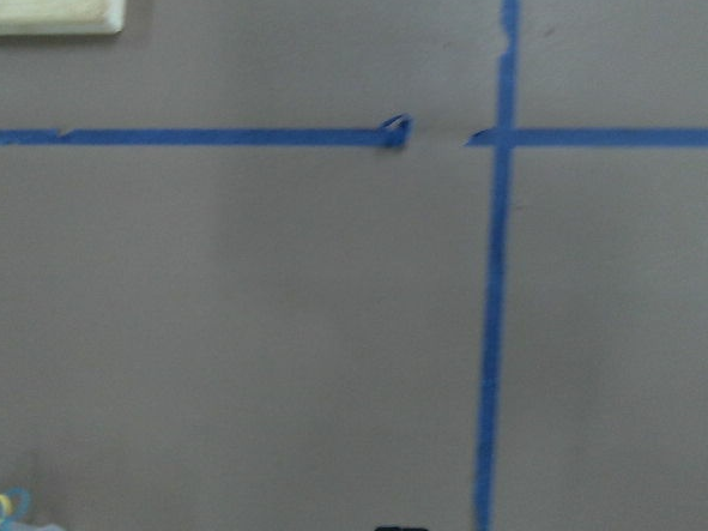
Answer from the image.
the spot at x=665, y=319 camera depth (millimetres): 286
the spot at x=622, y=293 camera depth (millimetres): 290
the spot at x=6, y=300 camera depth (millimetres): 334
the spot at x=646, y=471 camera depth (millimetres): 284
